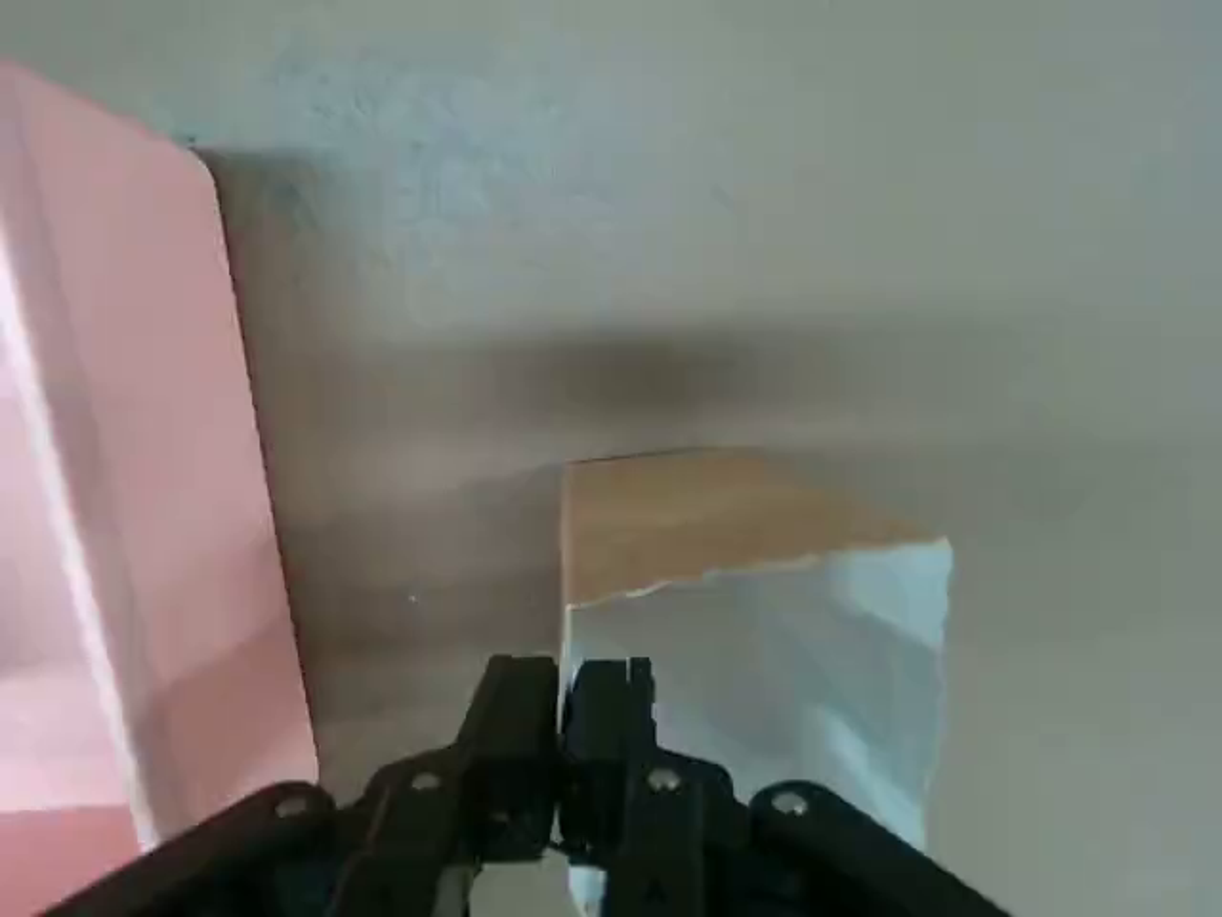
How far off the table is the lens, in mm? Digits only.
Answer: 234
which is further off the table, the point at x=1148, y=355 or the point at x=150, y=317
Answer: point at x=150, y=317
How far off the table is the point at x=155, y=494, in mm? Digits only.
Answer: 69
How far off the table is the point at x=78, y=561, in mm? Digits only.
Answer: 100
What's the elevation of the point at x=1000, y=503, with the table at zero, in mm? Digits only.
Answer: 0
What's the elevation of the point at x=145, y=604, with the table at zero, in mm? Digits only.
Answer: 83
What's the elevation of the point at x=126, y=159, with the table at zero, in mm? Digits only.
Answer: 51
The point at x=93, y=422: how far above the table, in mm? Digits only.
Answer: 87
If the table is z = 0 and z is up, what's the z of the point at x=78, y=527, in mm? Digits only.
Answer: 98
